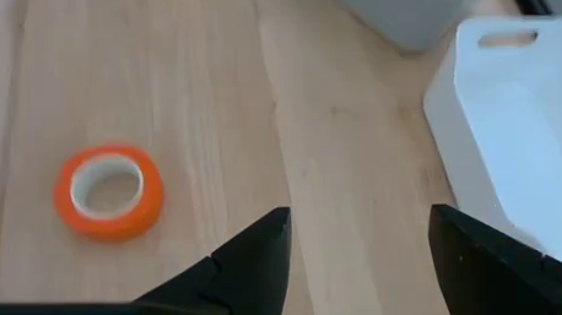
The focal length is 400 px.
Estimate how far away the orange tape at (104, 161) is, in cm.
26.1
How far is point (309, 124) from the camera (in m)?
0.328
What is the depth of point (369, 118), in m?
0.343
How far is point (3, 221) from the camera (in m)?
0.251
